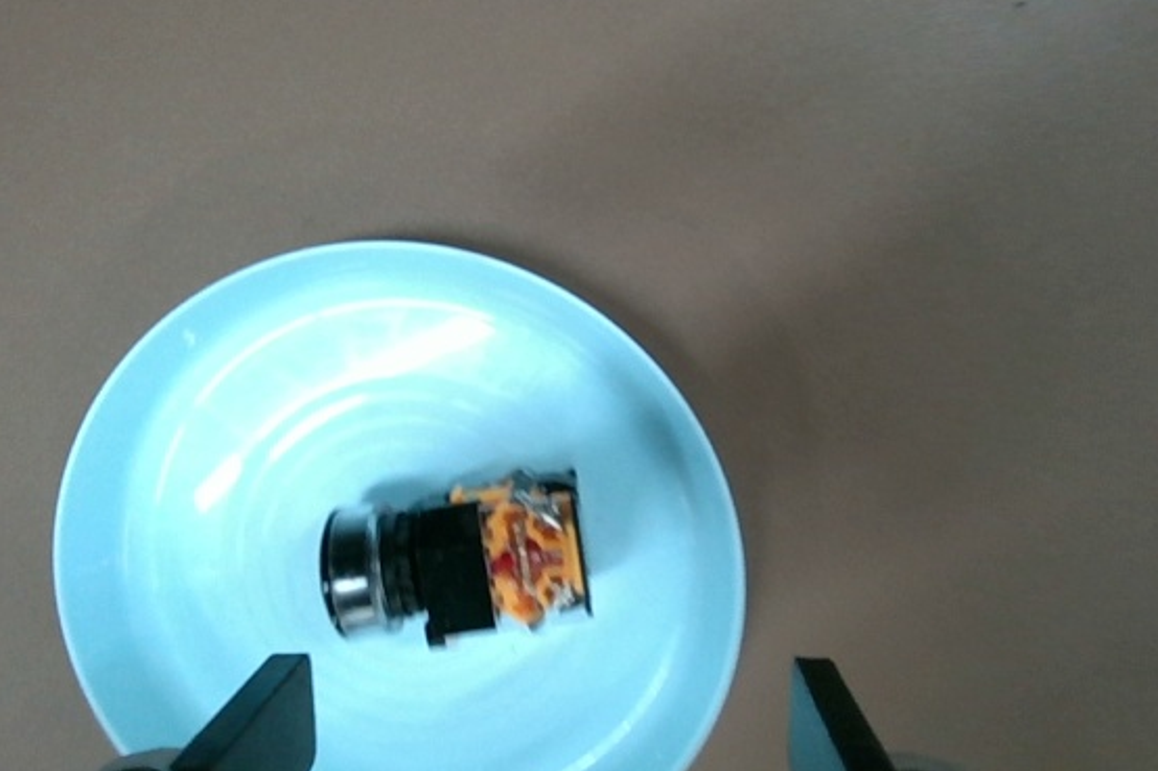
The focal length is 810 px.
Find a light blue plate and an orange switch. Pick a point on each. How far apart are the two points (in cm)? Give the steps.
Light blue plate: pixel (157, 429), depth ≈ 21.7 cm
Orange switch: pixel (471, 561), depth ≈ 20.3 cm
Difference in the image plane ≈ 9.3 cm
Depth difference = 21.7 − 20.3 = 1.4 cm
Straight-line distance = √(difference in the image plane² + depth difference²) = √(9.3² + 1.4²) = 9.4 cm
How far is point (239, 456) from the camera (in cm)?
22.3
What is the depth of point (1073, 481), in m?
0.227
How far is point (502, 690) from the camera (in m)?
0.235
